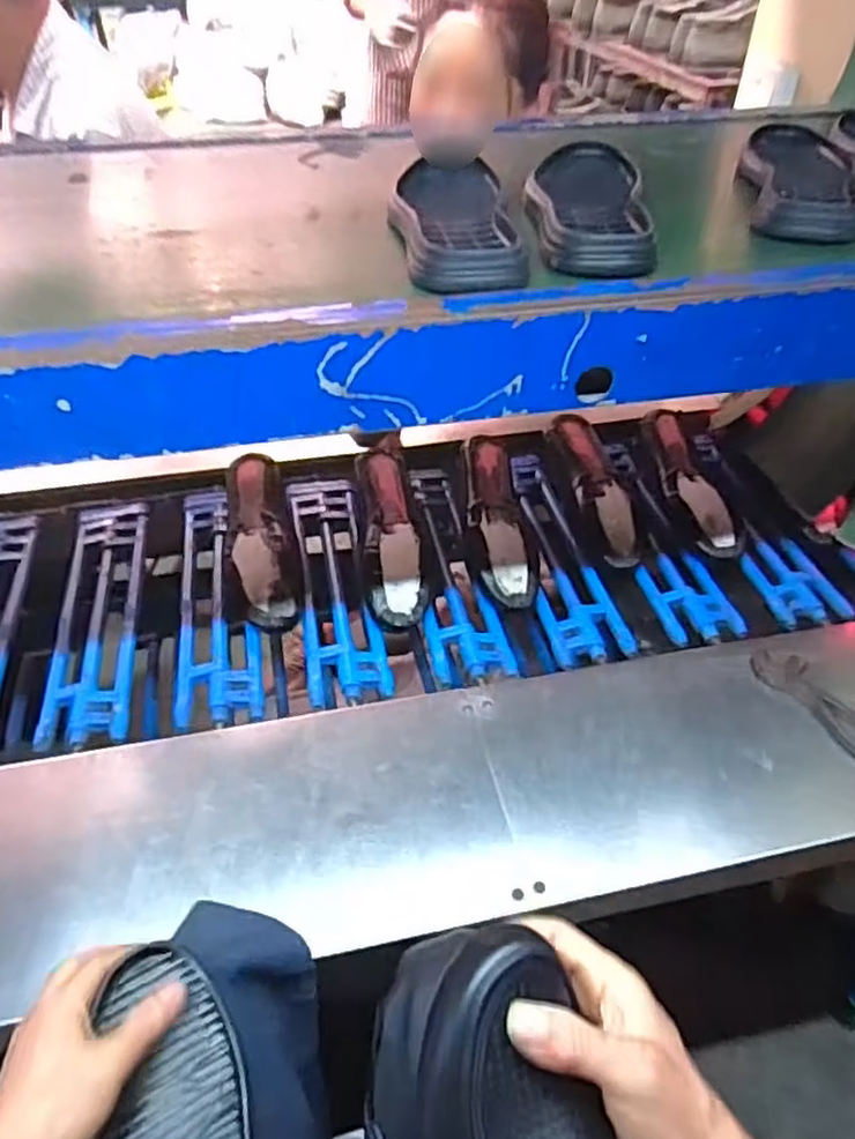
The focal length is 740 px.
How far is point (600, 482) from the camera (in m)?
0.99
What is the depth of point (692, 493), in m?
1.01
